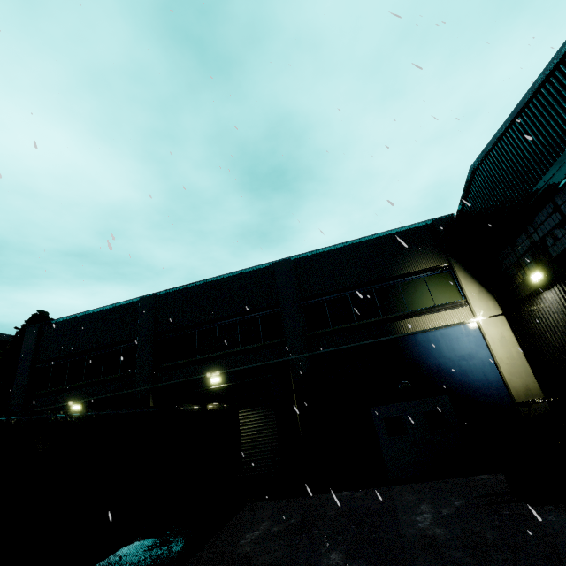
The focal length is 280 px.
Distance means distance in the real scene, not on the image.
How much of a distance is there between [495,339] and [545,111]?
775 centimetres

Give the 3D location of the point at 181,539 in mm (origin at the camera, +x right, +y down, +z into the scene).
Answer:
(-3092, 7817, 8641)

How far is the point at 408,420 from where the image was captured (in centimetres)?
1108

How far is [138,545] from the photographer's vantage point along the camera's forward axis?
28.7 ft

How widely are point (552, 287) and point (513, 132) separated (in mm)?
4987

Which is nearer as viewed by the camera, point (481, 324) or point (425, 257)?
point (481, 324)

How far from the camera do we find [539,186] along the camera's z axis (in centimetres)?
830

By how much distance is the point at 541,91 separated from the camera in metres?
7.48

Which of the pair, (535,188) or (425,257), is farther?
(425,257)

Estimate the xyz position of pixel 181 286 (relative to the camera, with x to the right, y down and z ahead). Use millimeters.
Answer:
(-5616, 221, 15695)

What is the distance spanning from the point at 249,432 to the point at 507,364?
10697 millimetres

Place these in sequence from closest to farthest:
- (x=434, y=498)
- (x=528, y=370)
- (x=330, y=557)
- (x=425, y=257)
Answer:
(x=330, y=557)
(x=434, y=498)
(x=528, y=370)
(x=425, y=257)

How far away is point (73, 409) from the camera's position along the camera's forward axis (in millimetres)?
5391

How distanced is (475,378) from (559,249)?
5.38 metres

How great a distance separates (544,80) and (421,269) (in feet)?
24.1

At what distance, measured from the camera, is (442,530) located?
6.49 m

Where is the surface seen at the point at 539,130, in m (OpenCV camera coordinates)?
(7.11, -4.22, 7.83)

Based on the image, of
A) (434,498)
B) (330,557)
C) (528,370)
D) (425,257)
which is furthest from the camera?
(425,257)

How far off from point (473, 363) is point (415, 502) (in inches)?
223

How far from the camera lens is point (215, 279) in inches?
609

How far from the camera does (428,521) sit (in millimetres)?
7035

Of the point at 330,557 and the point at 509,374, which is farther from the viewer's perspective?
the point at 509,374

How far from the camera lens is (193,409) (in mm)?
9102
